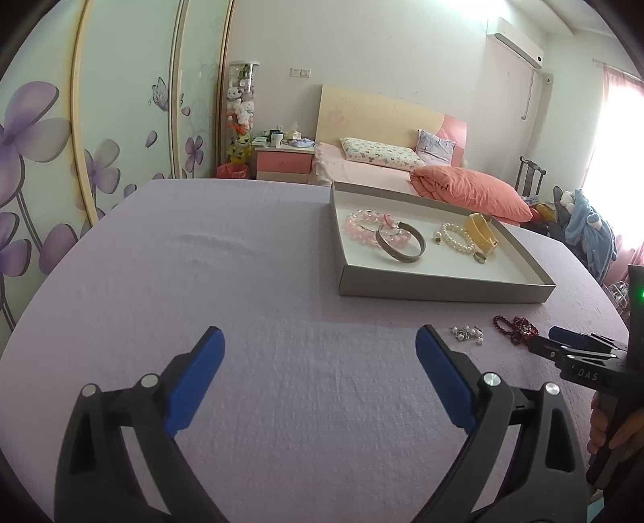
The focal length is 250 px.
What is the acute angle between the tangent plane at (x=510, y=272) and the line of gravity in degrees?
88
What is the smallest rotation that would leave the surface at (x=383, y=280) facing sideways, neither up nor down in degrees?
2
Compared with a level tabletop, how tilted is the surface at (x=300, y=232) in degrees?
0
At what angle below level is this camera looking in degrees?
37
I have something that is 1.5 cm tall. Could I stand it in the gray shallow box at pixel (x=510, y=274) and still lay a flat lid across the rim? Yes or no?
yes
